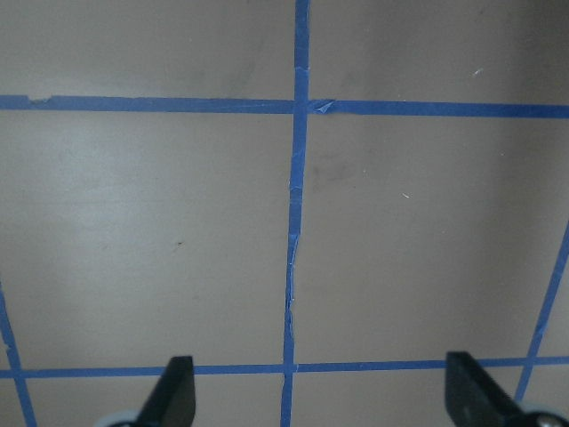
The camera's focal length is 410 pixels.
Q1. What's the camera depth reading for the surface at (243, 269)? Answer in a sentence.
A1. Along the camera's viewing axis, the surface at (243, 269) is 34.2 cm out.

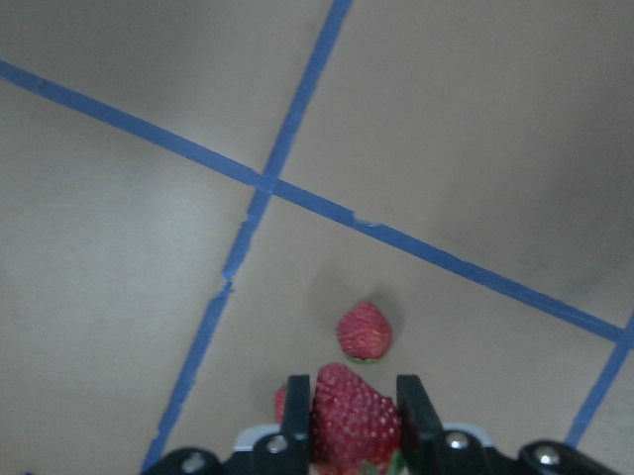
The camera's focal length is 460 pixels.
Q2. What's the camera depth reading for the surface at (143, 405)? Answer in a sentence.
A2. Along the camera's viewing axis, the surface at (143, 405) is 28.6 cm out.

